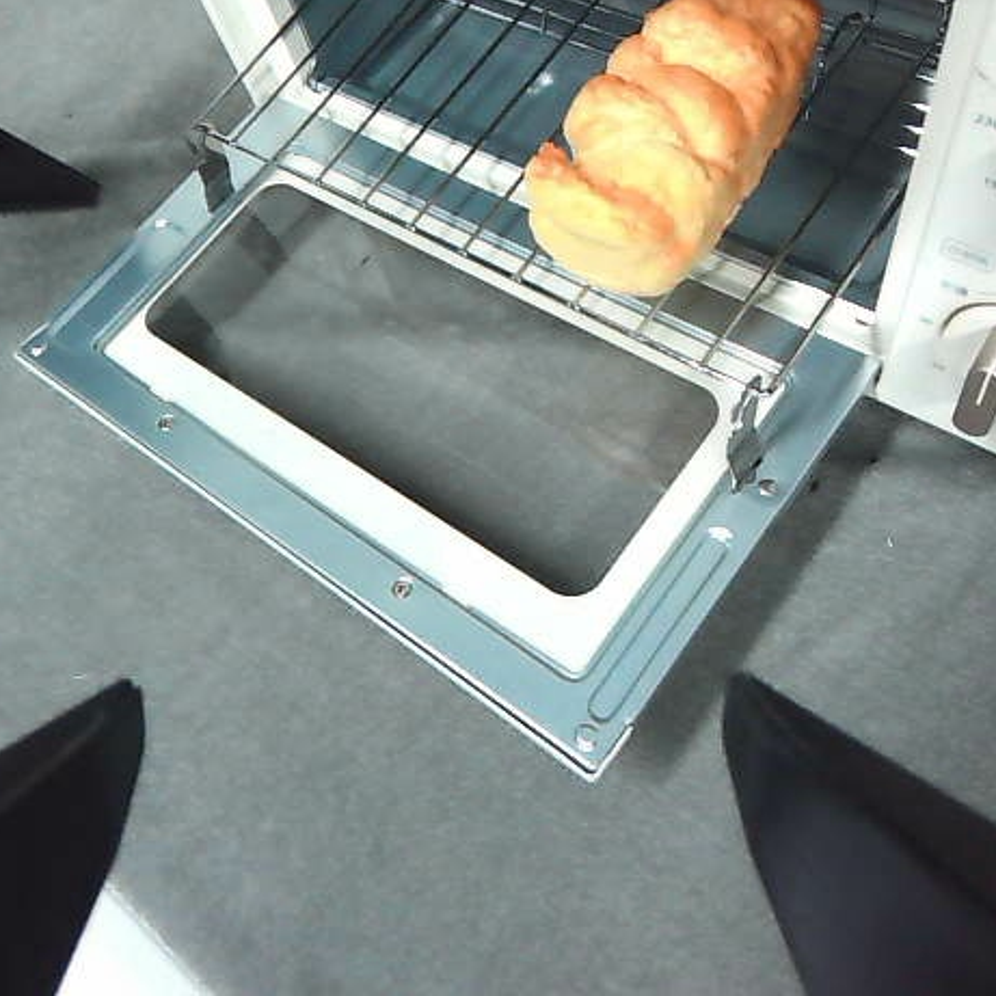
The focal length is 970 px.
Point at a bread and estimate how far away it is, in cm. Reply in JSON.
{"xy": [670, 132], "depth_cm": 28.0}
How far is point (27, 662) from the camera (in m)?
0.396
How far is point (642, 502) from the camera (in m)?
0.367
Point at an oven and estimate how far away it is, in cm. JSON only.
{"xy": [532, 465], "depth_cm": 38.5}
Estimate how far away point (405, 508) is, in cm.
35.7
